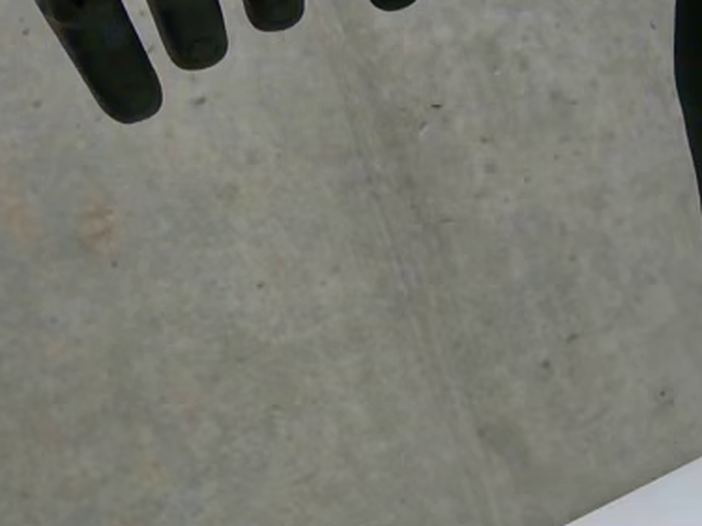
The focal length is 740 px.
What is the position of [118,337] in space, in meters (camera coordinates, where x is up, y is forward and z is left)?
(-0.063, 0.634, 0.194)

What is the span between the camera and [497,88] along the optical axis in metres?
0.717

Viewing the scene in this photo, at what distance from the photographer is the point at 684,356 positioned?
29.24 inches

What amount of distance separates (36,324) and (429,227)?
1.150 ft

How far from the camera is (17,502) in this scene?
2.004 ft

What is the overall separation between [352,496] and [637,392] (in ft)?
1.007

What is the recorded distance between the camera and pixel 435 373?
2.257ft

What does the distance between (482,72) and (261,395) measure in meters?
0.374

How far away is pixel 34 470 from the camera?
2.018 feet

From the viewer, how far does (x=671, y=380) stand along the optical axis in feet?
2.421

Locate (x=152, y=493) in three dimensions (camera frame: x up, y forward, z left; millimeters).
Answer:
(-194, 632, 166)

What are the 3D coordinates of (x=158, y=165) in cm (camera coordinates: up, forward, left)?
(8.4, 64.9, 16.6)

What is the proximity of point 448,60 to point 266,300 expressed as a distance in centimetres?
28.9

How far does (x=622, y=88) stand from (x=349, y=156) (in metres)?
0.303

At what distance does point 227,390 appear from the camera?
0.649 m

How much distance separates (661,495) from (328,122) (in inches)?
18.85

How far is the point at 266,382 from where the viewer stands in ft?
2.153

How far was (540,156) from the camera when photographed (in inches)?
28.44
